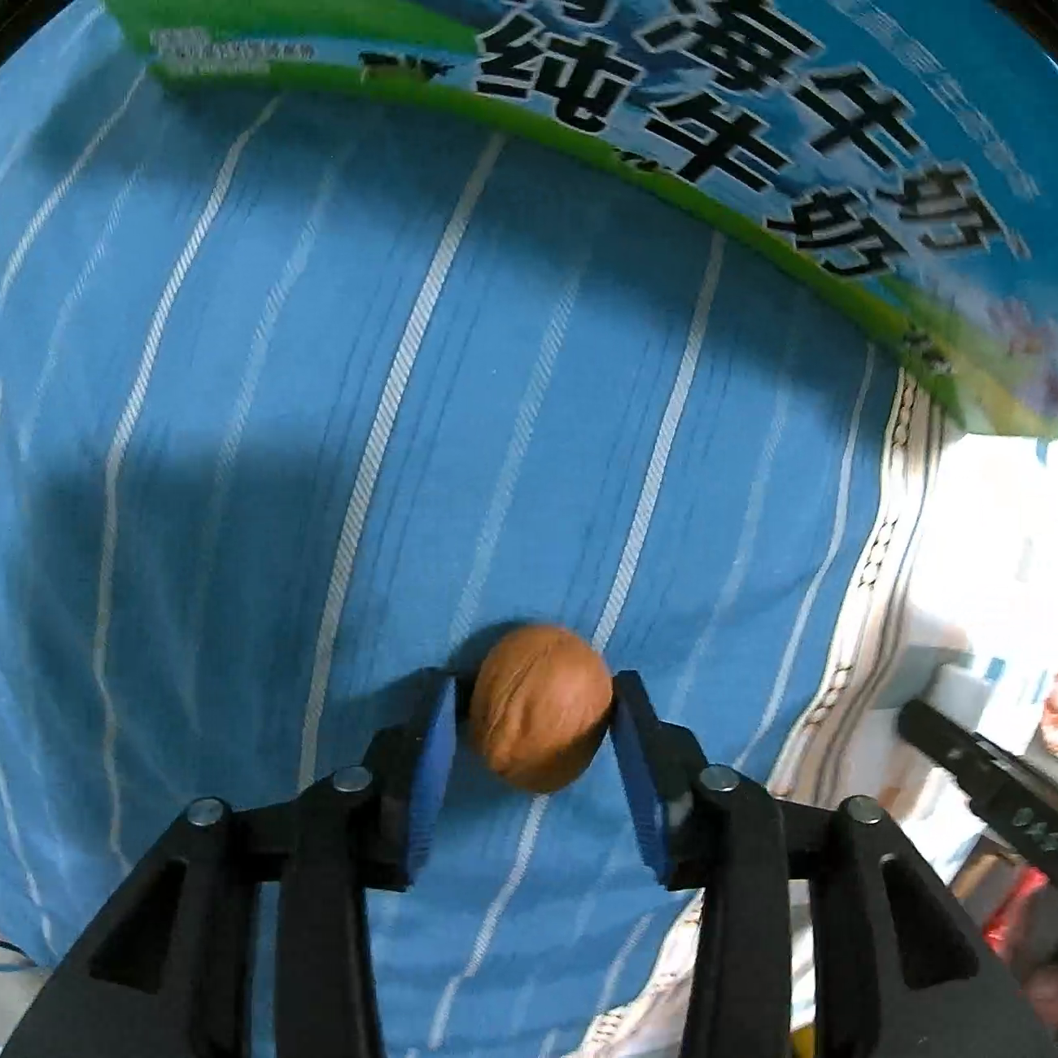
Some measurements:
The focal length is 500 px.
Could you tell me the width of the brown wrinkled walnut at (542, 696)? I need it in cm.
3.1 centimeters
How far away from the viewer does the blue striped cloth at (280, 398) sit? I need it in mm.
Depth: 97 millimeters.
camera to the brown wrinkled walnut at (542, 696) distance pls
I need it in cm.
It's 10.7 centimeters away.
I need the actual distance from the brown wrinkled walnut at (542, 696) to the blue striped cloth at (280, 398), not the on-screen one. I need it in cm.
8.8 centimeters
